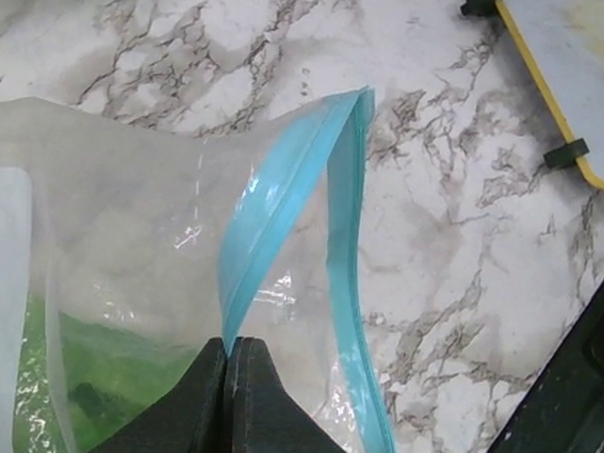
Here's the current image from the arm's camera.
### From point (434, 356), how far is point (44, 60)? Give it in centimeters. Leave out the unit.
31

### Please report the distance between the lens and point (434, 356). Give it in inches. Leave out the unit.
17

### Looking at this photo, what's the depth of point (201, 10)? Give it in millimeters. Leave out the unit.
447

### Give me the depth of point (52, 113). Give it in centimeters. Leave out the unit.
37

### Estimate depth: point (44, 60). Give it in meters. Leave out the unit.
0.38

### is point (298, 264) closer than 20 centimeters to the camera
nope

